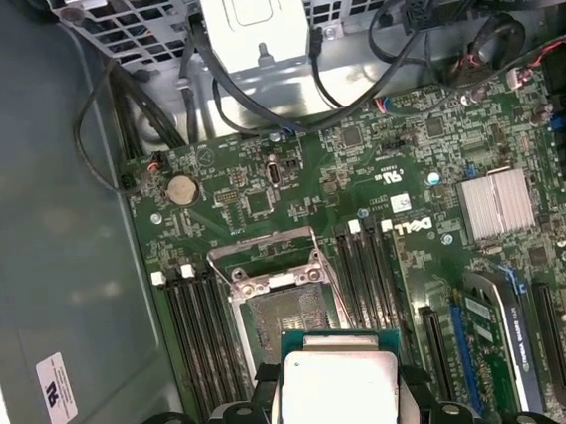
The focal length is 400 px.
Suppose two grippers wait at opposite side edges of the image. Which one, left or right, has the longer reach to the finned heatsink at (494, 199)?
Left.
After a vertical flip of this frame, where would the finned heatsink appear: left or right?
Right.
